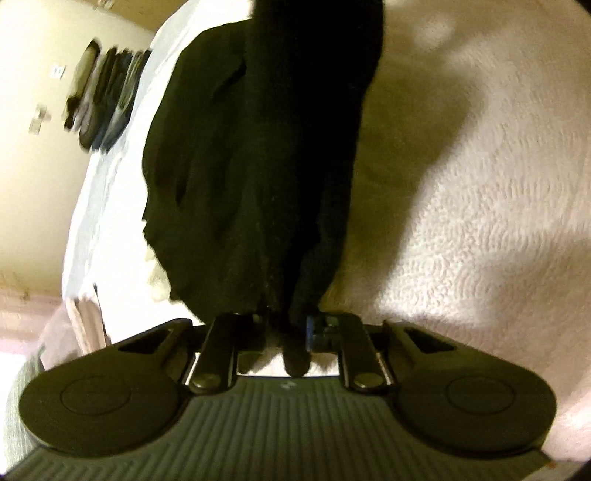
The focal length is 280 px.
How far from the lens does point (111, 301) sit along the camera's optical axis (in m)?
0.444

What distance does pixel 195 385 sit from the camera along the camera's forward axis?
0.060 m

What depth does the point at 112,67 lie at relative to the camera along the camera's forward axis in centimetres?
63.3

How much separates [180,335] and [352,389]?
5.5 cm

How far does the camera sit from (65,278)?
978mm

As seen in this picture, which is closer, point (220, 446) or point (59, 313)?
point (220, 446)

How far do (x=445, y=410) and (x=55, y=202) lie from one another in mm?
1889

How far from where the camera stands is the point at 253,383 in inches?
2.53

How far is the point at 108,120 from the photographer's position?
64.9 centimetres

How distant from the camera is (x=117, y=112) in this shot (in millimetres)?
636

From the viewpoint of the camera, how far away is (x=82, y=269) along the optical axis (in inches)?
27.72

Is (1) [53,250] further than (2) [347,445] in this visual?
Yes

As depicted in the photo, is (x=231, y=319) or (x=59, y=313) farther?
(x=59, y=313)

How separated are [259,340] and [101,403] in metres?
0.063

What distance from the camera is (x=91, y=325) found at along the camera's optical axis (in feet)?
1.477

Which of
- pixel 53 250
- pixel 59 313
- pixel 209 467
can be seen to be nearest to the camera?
pixel 209 467

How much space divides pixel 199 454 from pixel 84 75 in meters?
0.992

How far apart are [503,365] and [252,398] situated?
71 millimetres

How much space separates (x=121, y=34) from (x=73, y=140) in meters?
0.680

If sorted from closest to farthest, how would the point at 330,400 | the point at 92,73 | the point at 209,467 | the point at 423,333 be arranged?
the point at 209,467 < the point at 330,400 < the point at 423,333 < the point at 92,73

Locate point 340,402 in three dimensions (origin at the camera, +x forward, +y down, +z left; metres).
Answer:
(0.057, 0.038, -0.012)

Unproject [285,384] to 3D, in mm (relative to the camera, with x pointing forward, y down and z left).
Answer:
(65, 37, 1)

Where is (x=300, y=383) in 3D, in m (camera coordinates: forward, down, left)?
(0.066, 0.037, -0.003)
